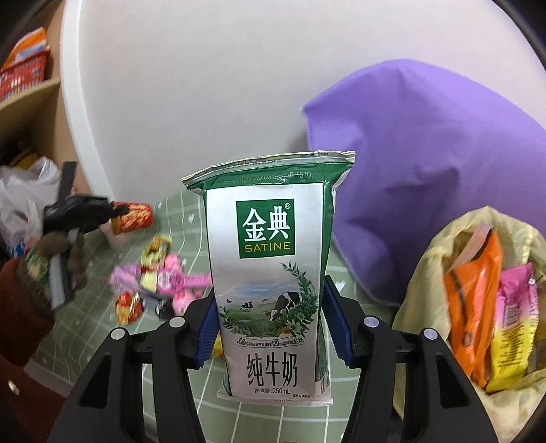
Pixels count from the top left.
Which one is less deep in the scene, the surface at (418,268) or the surface at (293,334)?
Answer:
The surface at (293,334)
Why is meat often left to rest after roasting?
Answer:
Resting lets the juices settle back through the meat, so less runs out when it is cut.
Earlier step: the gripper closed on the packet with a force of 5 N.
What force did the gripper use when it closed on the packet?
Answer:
The gripper closed on the packet with a force of 5 N.
distance camera the surface at (382,244)
Measure in millimeters. A rough figure will do.
Answer:
Roughly 288 mm
Which sits in front relative to the camera, the purple cloth at (427,170) or the surface at (266,196)?
Answer:
The surface at (266,196)
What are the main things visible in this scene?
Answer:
Snack packets, a gripper, purple cloth, a beige bag, a green checked surface and shelves
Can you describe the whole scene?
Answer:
A black gripper holds a green and white packet upright in front of the camera, above a green surface with a white grid pattern. More colorful packets lie in a pile farther back, and another gripper at the left holds a reddish-orange packet. On the right, a beige bag holds packets in front of a large purple cloth.
Say whether the yellow bag at (418,301) is located less than 200 mm from the camera that shot this. Answer yes or no.
Answer:
Yes
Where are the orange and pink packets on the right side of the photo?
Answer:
Inside the beige bag
